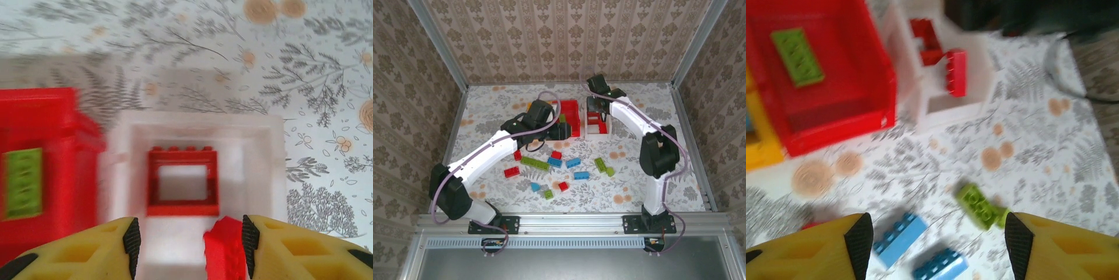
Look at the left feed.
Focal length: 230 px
Q1. How far away from the viewer does the white bin at pixel <198, 120> sit?
A1. Looks like 167 millimeters.

Q2. Quick one: the spot at pixel <209, 123> nearer the lens than the spot at pixel <326, 128>?
A2. Yes

Q3. Looking at this photo, what's the depth of the spot at pixel <151, 264>?
A3. 218 millimeters, roughly.

